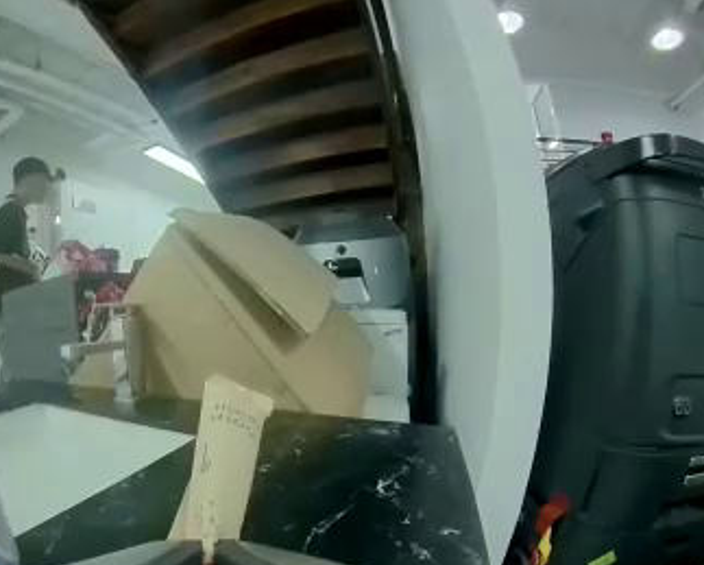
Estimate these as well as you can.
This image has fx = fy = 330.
Operator: Check whether the distance from the camera to the surface at 380,199 exceeds 4 meters. Reply YES or NO.
Robot: NO
Operator: Next, the distance between the surface at 70,465 and the surface at 395,441. Roughly is fine.
Robot: 0.37 meters
Operator: Any idea how far the surface at 317,483 is from the surface at 421,548? Roughly is fine.
Robot: 0.11 meters
Operator: For this photo, is the surface at 114,118 or the surface at 395,441 closer to the camera?
Robot: the surface at 395,441
Operator: Of the surface at 343,125 and the surface at 421,548, which is a longer way from the camera?
Robot: the surface at 343,125
